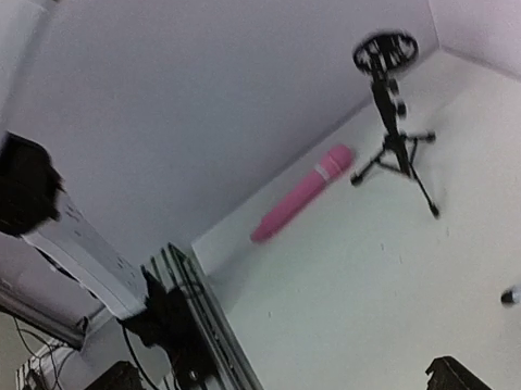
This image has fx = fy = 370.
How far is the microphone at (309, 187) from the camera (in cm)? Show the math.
True size ≈ 23.8 cm
Edges: (255, 242), (349, 148)
Size in pixels = √((349 − 255)² + (242 − 148)²) = 133 px
Depth = focal length × true size ÷ size in pixels = 370 × 23.8 ÷ 133 = 66.2 cm
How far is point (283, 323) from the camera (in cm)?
54.4
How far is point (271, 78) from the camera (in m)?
0.636
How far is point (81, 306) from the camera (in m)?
0.692
